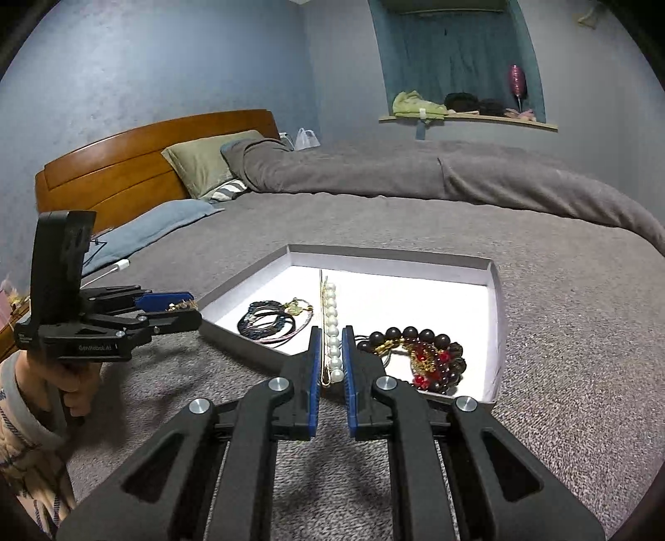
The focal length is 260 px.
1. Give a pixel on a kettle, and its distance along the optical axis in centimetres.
This photo doesn't show any kettle.
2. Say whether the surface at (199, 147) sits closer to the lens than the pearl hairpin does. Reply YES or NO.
NO
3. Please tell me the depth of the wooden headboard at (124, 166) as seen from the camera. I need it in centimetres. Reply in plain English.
The camera is separated from the wooden headboard at (124, 166) by 93.5 cm.
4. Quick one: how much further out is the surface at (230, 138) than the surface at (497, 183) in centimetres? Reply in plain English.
The surface at (230, 138) sits deeper in the scene than the surface at (497, 183), by 78.0 cm.
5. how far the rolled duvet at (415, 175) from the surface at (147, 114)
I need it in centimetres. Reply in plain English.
The surface at (147, 114) lies at a distance from the rolled duvet at (415, 175) of about 153.6 cm.
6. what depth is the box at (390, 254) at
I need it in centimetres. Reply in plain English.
The box at (390, 254) has a depth from the camera of 31.7 cm.
